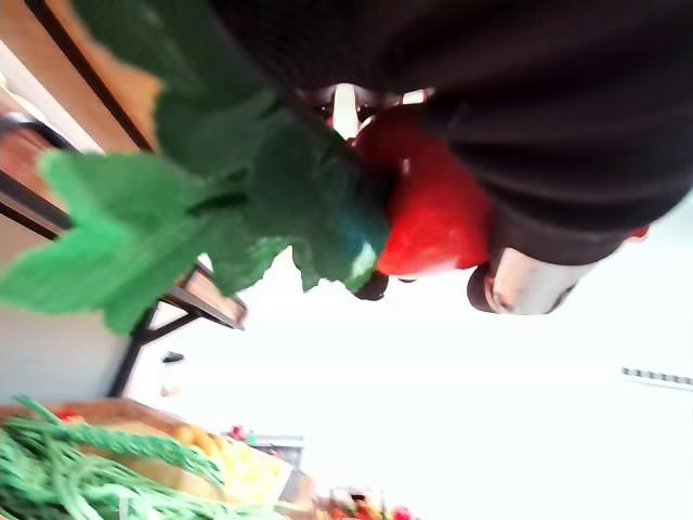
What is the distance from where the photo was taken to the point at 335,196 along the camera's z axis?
10.0 centimetres

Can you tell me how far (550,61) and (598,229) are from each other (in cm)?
4.1

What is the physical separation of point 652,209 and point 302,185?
0.276ft

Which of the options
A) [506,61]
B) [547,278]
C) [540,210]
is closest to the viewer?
[506,61]

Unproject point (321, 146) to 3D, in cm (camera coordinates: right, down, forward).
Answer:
(-1.0, -3.4, 9.1)

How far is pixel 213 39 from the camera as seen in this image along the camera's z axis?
2.57 inches

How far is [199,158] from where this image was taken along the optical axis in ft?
0.29

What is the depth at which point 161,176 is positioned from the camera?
0.320ft

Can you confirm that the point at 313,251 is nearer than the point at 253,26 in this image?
No

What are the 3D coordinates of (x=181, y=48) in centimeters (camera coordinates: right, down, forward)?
(-3.6, -4.6, 6.8)

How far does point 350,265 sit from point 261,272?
3.7 centimetres

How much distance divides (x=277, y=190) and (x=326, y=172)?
15 mm

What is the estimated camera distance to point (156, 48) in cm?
7.2

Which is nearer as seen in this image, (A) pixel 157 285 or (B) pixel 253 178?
(B) pixel 253 178

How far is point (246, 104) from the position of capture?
78 millimetres

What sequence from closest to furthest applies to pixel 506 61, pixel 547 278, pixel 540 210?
pixel 506 61
pixel 540 210
pixel 547 278

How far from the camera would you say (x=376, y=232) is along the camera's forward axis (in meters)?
0.11

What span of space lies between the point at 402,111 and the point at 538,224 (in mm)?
56

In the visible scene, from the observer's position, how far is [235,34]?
0.207 feet

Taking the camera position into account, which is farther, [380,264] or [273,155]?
[380,264]

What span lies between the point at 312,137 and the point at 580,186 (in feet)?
0.21

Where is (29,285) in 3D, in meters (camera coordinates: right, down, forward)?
(-0.108, 0.005, 0.108)

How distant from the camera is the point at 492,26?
0.05 metres
